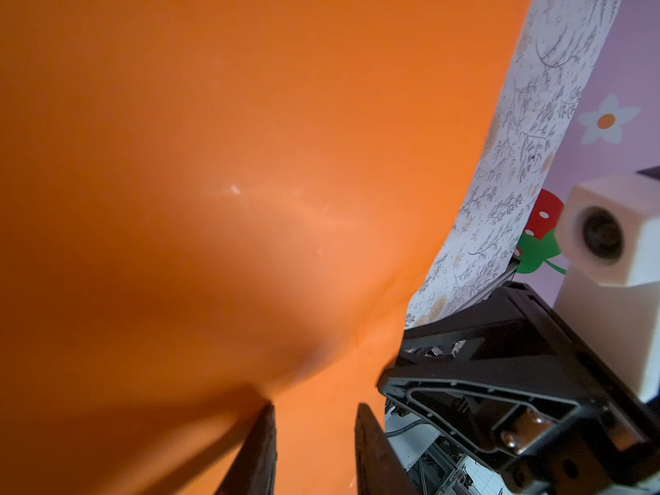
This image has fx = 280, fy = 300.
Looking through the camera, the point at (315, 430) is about 12.1 centimetres away.
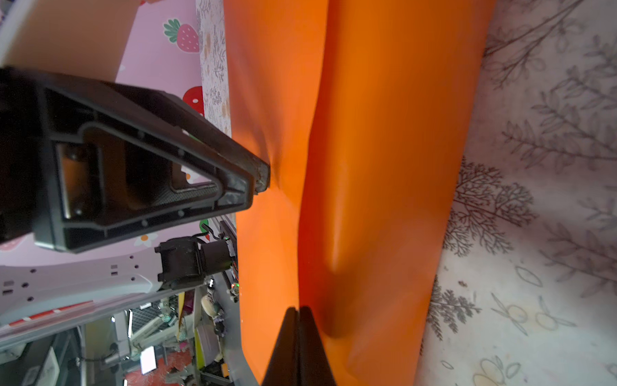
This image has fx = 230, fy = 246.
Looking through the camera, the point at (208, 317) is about 77.1 centimetres away.
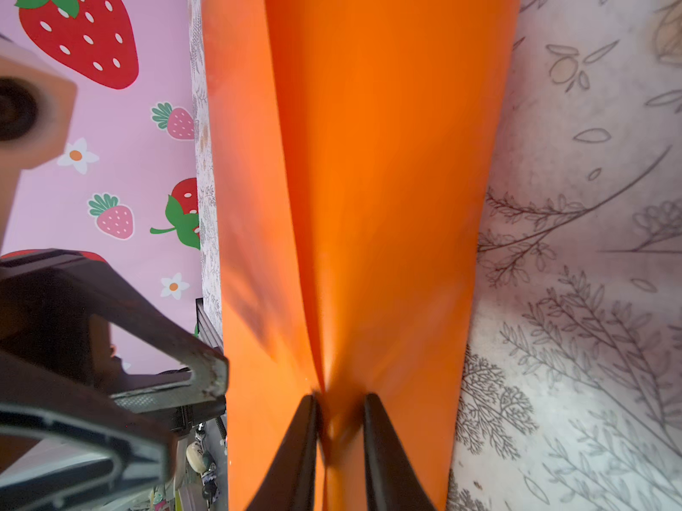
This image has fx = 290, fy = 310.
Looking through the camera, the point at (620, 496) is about 9.3 centimetres away.
